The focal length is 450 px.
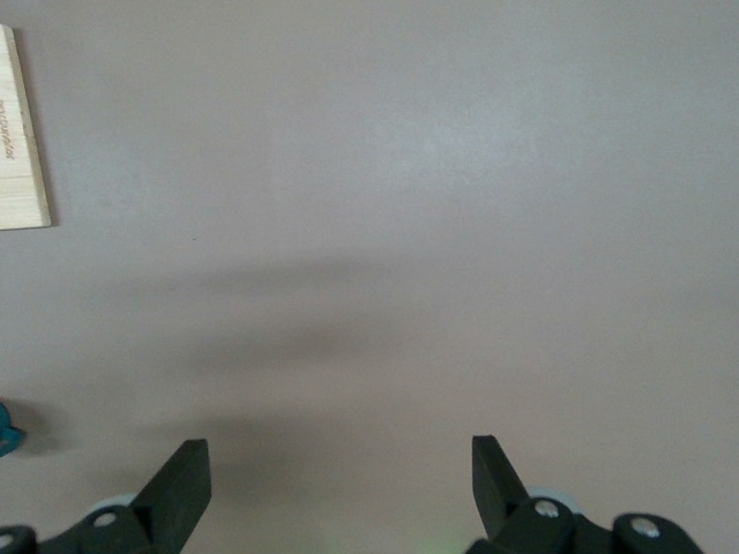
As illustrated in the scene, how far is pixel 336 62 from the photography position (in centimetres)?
54.4

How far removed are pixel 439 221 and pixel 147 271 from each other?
15.54 inches

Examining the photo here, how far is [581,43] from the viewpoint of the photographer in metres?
0.534

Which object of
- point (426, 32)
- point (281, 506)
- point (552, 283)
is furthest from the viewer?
point (281, 506)

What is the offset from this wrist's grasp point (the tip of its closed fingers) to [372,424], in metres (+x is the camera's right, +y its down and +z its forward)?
(0.011, 0.146, 0.469)

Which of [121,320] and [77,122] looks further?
[121,320]

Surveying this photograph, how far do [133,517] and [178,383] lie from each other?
0.570m

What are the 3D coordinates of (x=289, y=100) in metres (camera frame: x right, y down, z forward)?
(-0.103, -0.221, 0.553)

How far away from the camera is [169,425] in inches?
25.19

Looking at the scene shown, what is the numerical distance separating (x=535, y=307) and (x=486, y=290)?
2.76 inches

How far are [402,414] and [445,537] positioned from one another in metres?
0.210

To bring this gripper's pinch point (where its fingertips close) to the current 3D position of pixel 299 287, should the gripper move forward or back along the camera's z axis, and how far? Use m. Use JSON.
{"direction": "forward", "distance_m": 0.434}

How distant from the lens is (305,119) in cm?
55.7

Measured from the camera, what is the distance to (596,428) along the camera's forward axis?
627 millimetres

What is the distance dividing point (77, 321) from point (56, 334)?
38mm

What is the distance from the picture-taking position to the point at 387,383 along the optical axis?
62.1 centimetres

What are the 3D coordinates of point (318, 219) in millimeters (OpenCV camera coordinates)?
(-70, -76, 580)

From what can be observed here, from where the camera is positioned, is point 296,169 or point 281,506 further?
point 281,506

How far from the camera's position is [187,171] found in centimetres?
57.1

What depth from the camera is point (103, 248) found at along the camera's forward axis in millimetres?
593

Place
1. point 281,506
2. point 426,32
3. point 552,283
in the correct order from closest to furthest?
point 426,32 < point 552,283 < point 281,506

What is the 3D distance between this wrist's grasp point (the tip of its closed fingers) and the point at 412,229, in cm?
43.9

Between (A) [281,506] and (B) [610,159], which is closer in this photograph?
(B) [610,159]

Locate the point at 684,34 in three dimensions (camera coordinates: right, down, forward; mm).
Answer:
(372, -293, 530)

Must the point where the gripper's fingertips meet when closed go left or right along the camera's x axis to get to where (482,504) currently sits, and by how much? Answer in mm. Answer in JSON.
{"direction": "right", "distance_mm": 45}

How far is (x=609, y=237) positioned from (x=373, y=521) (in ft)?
1.715

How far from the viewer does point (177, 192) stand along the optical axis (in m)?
0.577
